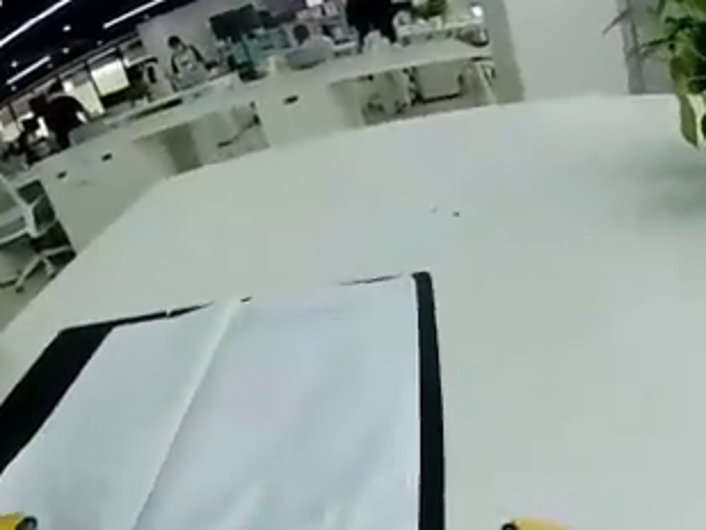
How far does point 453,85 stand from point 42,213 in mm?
3947

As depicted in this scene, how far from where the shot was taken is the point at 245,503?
0.270 m

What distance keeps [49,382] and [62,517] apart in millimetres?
234

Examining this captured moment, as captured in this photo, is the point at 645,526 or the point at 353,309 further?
the point at 353,309

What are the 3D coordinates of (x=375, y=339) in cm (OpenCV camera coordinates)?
(2.0, 6.1, 39.6)

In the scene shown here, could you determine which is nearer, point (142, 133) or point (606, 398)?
point (606, 398)

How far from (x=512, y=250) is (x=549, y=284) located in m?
0.076

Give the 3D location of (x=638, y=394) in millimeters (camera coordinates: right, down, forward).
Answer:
(211, 83, 296)

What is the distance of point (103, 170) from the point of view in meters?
2.485

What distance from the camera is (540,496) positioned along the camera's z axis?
24.9cm

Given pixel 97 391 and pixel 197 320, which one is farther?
pixel 197 320

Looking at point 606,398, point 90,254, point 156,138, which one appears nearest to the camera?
point 606,398

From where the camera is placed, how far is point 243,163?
1.117m

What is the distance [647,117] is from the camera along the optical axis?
2.745ft

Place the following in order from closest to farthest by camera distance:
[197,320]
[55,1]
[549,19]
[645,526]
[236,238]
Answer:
[645,526] < [197,320] < [236,238] < [549,19] < [55,1]

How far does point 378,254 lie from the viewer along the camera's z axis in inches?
21.80

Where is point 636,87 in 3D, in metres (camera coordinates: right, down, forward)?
(2.083, -1.299, 2.879)

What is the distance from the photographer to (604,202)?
0.551 m

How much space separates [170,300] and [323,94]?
2.028m

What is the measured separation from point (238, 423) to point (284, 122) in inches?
90.20

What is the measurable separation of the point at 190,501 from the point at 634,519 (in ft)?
0.926

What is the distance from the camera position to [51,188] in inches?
101.59

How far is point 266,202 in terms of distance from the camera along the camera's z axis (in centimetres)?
80.8
